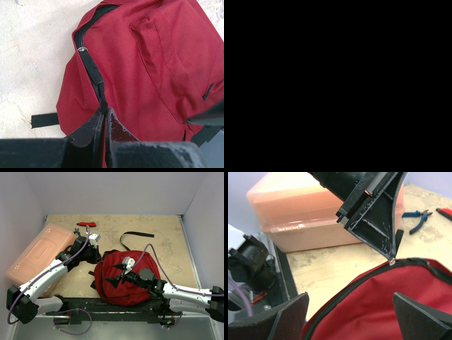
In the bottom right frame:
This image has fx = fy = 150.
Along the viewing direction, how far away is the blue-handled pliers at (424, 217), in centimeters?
About 51.7 cm.
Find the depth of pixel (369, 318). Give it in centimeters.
About 24.4 cm.
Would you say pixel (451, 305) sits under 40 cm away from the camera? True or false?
True.
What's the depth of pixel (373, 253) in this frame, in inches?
About 18.3 in.
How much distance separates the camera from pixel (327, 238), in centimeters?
About 48.5 cm.
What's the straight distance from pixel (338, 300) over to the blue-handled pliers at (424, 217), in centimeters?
About 46.5 cm.
